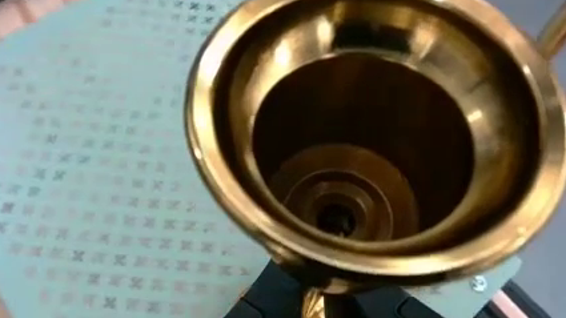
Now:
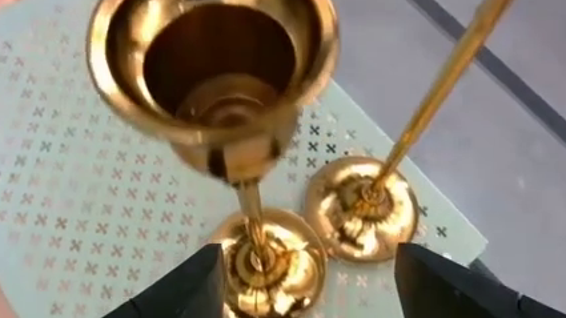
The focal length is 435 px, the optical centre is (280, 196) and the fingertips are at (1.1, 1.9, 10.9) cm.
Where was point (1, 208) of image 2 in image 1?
[16, 240]
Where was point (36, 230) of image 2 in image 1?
[52, 264]
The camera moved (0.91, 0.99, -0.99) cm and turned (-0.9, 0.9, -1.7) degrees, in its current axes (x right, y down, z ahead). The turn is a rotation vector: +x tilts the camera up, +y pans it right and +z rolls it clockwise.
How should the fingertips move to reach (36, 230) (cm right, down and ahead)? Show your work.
Match in image 1: (52, 264)
Lens distortion: small
With the camera's turn undone = (52, 264) rotated by (0.9, -0.9, 1.7) degrees = (42, 251)
Shift in y = 251 − 230 = 21 px
Pixels from centre = 251 − 196 = 55 px
Depth = (focal length × move down − pixels from centre × move ahead) ÷ shift = (435 × 0.99 − 55 × (-0.99)) ÷ 21 = (430.65 − (-54.45)) ÷ 21 = 485.1 ÷ 21 = 23.1 cm
Right of the camera = (x − centre x) × depth ÷ focal length = (36 − 280) × 23.1 ÷ 435 = -13.0 cm
Down from the camera = (y − centre y) × depth ÷ focal length = (230 − 196) × 23.1 ÷ 435 = 1.8 cm
From the fingertips = (right, down, depth) − fingertips = (-13.0, 1.8, 23.1) − (1.1, 1.9, 10.9) = (-14.1, -0.1, 12.2) cm
If I closed now, would that point be between the fingertips? no
